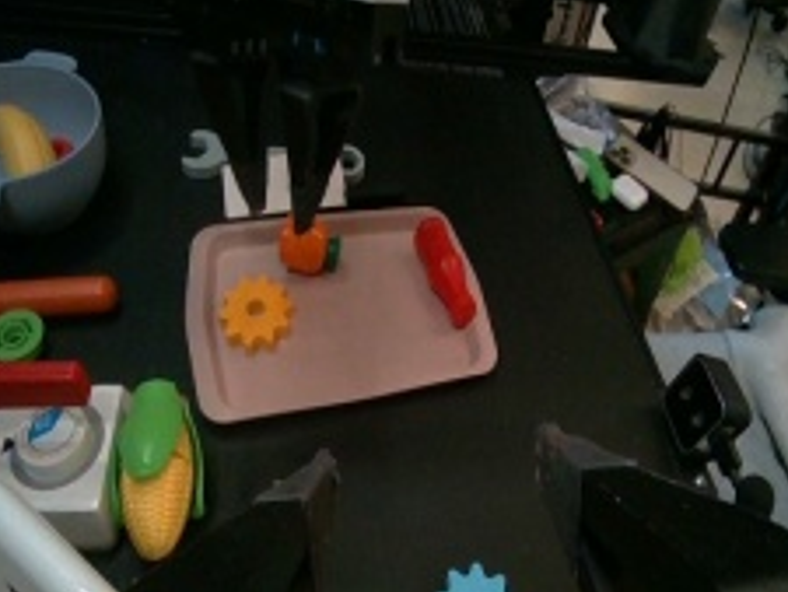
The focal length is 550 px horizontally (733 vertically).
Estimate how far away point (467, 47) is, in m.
0.706
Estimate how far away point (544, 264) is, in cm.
51.1
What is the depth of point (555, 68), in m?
0.756
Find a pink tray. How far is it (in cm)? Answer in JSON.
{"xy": [372, 327], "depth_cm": 43.6}
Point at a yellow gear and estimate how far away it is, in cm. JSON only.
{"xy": [253, 313], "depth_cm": 42.7}
